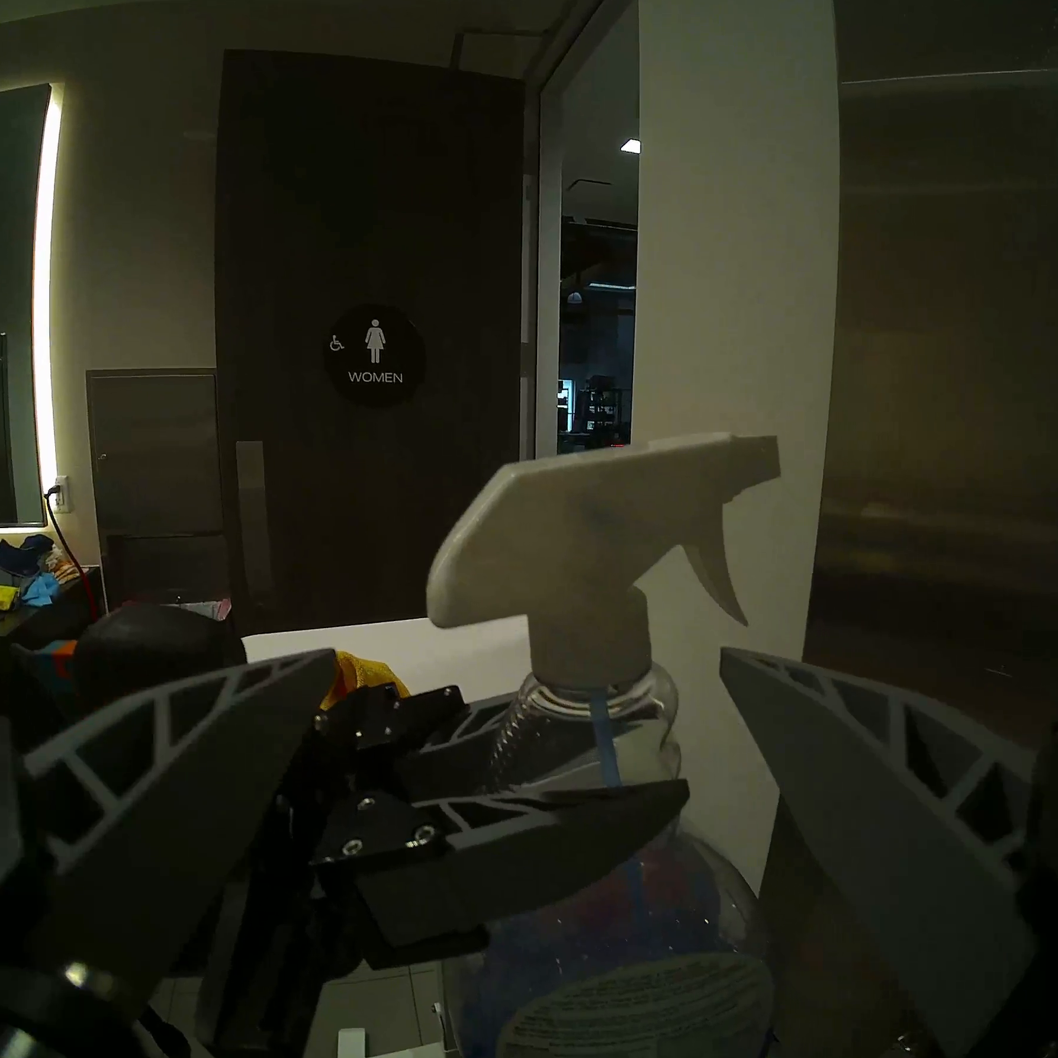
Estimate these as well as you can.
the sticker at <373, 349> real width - 30.2 cm.
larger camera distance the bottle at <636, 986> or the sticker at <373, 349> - The sticker.
